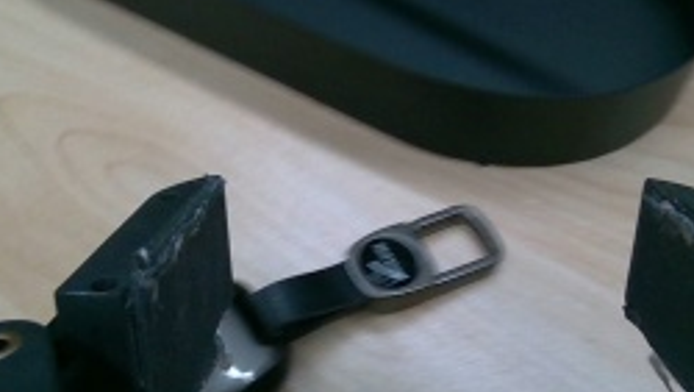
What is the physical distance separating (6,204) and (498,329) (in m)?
0.141

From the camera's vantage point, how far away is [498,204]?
0.580 ft

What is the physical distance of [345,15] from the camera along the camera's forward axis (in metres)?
0.227

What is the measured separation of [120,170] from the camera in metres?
0.184

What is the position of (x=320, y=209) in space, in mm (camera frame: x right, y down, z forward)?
(-7, 4, 175)

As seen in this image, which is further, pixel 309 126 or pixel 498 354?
pixel 309 126

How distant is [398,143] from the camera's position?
0.627 ft

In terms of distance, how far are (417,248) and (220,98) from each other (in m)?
0.089

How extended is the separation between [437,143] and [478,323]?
0.058m

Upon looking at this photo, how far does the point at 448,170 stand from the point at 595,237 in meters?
0.047

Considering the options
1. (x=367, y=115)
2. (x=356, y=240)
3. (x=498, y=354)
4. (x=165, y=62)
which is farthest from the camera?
(x=165, y=62)

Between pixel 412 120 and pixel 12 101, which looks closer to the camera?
pixel 412 120

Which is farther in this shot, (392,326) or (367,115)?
(367,115)

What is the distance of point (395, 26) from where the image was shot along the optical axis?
223 mm

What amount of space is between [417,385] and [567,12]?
16.1 centimetres

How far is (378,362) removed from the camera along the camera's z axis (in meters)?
0.147

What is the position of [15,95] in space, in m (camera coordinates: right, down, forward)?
(-0.108, -0.033, 0.203)

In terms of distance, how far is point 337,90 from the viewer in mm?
190

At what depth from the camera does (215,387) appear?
5.44 inches

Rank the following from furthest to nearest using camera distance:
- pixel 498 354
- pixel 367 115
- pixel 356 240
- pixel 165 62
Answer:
1. pixel 165 62
2. pixel 367 115
3. pixel 356 240
4. pixel 498 354

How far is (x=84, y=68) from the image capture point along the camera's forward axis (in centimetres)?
21.1

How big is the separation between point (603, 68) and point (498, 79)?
0.040 metres

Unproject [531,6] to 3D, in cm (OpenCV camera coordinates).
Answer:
(7.2, -7.4, 23.2)
